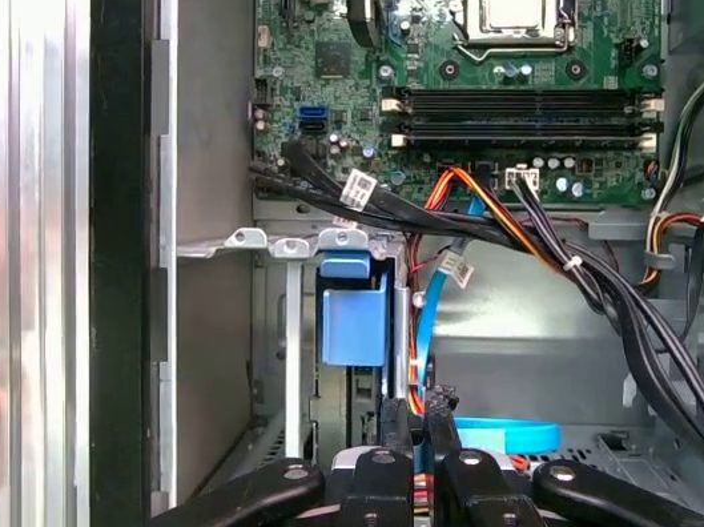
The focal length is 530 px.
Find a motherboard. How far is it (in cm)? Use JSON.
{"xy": [469, 28], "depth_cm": 31.5}
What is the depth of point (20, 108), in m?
0.355
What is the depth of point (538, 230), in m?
0.268
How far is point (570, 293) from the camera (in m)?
0.334
